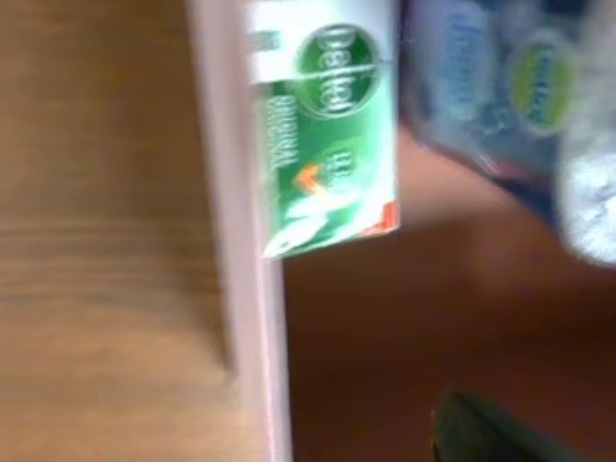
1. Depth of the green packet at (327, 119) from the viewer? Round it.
0.19 m.
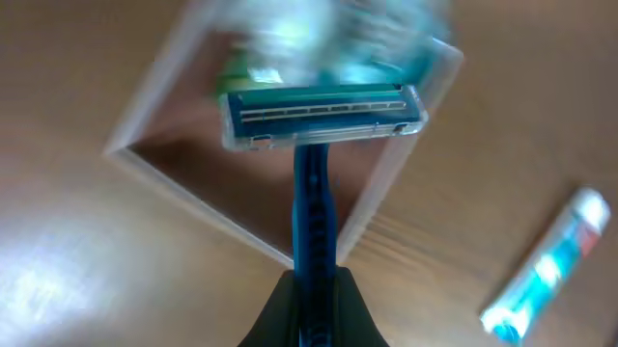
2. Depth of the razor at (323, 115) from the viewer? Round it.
0.10 m.
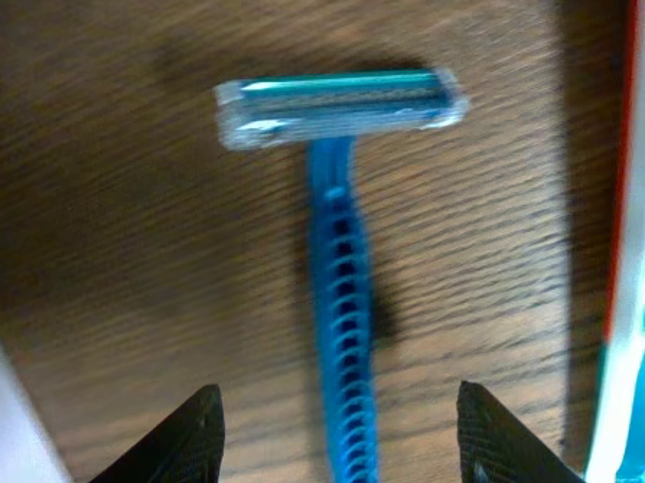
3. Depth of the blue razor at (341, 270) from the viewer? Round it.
0.11 m.
